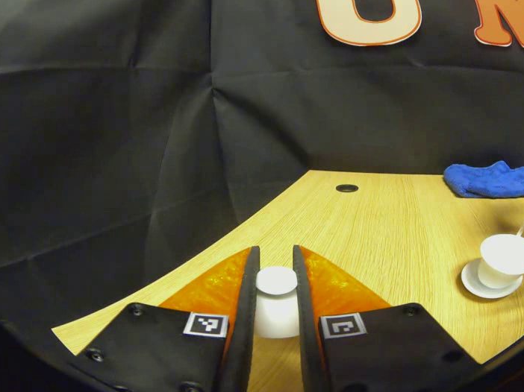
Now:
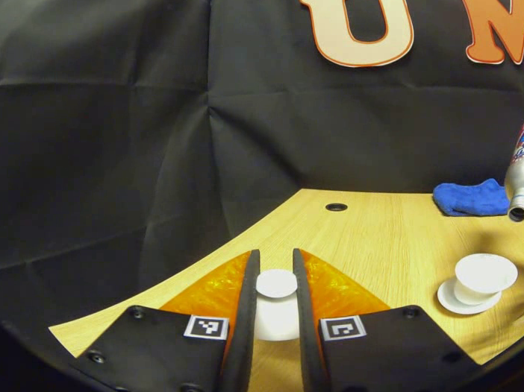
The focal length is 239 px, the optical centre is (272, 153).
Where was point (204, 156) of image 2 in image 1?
[209, 140]
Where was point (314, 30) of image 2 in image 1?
[319, 9]
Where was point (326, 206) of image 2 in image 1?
[336, 188]
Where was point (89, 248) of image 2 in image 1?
[93, 238]
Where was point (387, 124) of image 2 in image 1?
[396, 104]
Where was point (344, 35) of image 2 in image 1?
[351, 14]
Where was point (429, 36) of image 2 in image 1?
[437, 17]
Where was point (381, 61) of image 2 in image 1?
[389, 40]
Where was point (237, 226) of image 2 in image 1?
[244, 210]
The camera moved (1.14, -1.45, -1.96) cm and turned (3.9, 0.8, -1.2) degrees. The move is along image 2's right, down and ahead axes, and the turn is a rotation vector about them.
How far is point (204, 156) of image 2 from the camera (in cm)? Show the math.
Same point in image 1: (209, 140)
Lens distortion: small
With the camera's turn undone = (209, 140) rotated by (-3.9, -0.8, 1.2) degrees = (206, 155)
Parallax in x = 206 - 204 = 2 px, too small to triangulate
Depth ~ 71.8 cm
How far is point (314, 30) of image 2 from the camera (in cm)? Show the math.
Same point in image 1: (319, 9)
Lens distortion: too large to triangulate
Depth ~ 62.5 cm
